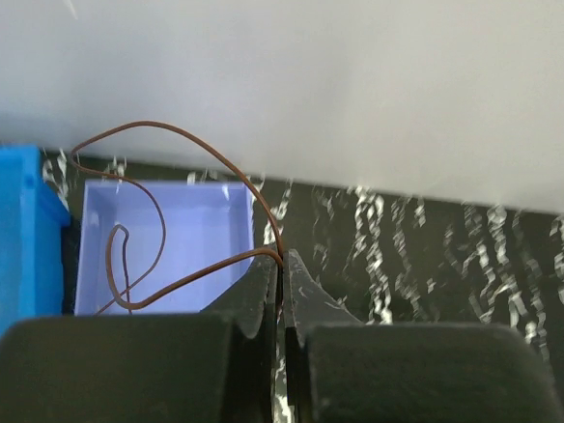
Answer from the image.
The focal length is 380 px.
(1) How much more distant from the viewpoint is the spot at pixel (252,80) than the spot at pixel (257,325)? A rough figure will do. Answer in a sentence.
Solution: The spot at pixel (252,80) sits deeper in the scene than the spot at pixel (257,325), by 248 mm.
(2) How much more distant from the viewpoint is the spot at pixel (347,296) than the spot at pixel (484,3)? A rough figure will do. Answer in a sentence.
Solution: The spot at pixel (347,296) sits deeper in the scene than the spot at pixel (484,3), by 233 mm.
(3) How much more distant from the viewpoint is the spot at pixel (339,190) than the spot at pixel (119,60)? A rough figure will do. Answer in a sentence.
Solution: The spot at pixel (339,190) sits deeper in the scene than the spot at pixel (119,60), by 220 mm.
